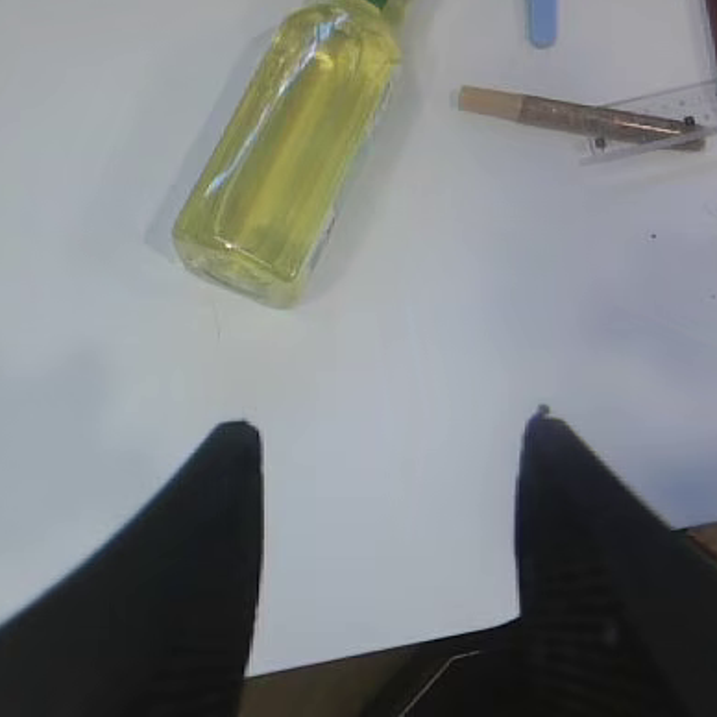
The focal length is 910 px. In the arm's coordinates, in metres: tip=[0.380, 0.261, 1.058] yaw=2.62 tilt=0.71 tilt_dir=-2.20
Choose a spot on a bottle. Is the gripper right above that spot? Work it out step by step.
Bottle: at (254, 222)
Going straight down, the gripper lands at: (318, 538)
Offset right in the picture ≈ -0.032 m
Offset up in the picture ≈ 0.124 m
Picture right, in the arm's axes = (cos(yaw), sin(yaw)) = (cos(2.62), sin(2.62)) = (-0.867, 0.498)
Picture up, in the arm's axes = (-sin(yaw), cos(yaw)) = (-0.498, -0.867)
Move = offset right * picture right + offset up * picture up = -0.032 * (-0.867, 0.498) + 0.124 * (-0.498, -0.867) = (-0.034, -0.123) m
Target = tip + move = (0.380, 0.261) + (-0.034, -0.123) = (0.346, 0.138) m
Distance to move = sqrt((-0.034)^2 + (-0.123)^2) = 0.128 m
Lined up (within 0.02 m)? 0.128 >= 0.02, so no
